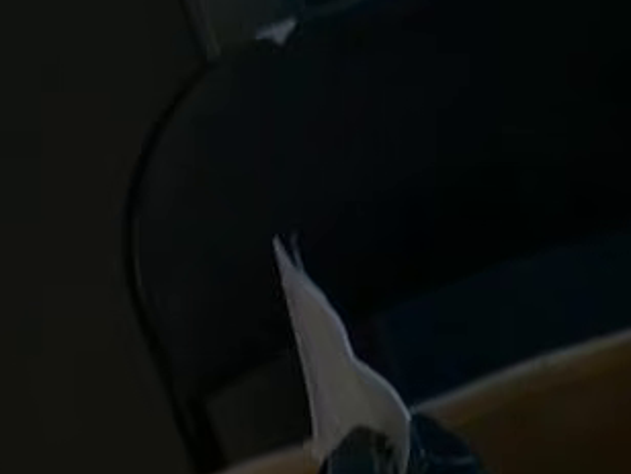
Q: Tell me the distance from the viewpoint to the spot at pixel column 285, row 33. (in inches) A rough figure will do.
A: I'd say 21 inches.
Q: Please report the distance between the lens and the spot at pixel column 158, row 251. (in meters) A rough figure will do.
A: Its depth is about 0.52 meters.
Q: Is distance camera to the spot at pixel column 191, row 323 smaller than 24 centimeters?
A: no
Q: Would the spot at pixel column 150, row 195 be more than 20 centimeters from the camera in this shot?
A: yes
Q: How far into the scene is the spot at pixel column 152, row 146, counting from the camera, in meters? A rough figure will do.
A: The spot at pixel column 152, row 146 sits about 0.52 meters away.
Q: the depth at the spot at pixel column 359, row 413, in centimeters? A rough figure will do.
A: 11 centimeters.
